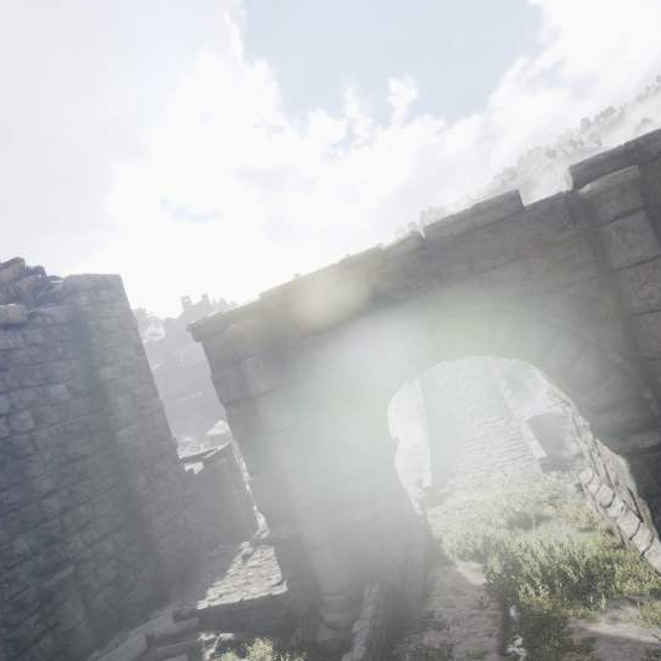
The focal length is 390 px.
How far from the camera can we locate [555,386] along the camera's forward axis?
711 cm

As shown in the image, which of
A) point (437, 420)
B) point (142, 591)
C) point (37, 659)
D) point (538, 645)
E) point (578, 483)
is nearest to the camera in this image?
point (538, 645)

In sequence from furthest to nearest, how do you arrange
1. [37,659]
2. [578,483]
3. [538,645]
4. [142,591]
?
[578,483]
[142,591]
[37,659]
[538,645]

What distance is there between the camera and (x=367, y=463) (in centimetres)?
614

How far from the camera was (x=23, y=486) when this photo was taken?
7.28 meters

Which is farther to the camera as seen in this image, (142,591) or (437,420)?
(437,420)

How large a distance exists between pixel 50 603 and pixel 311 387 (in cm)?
598

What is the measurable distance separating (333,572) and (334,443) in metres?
1.93

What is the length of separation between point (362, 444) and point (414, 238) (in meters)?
3.31

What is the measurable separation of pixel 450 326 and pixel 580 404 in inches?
96.9

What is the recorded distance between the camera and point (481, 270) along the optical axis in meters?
5.50

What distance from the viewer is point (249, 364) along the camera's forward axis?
20.4 ft

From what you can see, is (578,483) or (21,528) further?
(578,483)

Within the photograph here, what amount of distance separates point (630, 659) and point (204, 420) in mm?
43208

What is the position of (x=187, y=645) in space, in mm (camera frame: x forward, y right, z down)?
(6636, -2331, 5180)

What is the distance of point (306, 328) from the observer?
20.4ft

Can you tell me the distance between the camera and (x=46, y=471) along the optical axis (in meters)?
7.67

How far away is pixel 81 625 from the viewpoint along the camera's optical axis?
7279 millimetres

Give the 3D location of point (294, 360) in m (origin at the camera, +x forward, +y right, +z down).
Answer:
(6.29, -0.56, 0.47)

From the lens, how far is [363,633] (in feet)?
16.3

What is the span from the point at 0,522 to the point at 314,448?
543 centimetres

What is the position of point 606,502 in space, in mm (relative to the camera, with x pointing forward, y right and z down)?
(6674, 4887, 3036)
